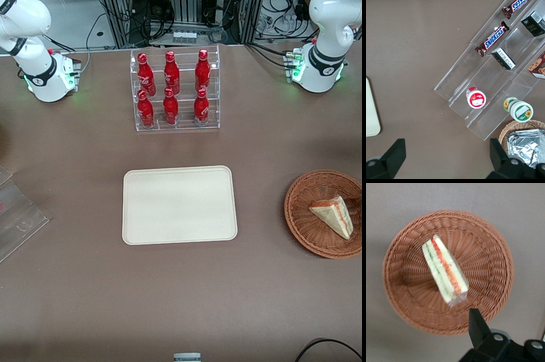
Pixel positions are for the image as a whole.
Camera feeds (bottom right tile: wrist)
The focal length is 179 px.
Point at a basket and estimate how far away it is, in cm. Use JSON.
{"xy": [407, 292], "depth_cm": 44.9}
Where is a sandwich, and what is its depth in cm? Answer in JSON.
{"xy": [444, 270], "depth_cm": 35.6}
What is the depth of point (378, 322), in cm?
48.2
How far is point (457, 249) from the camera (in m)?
0.424
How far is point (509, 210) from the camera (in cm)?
42.8
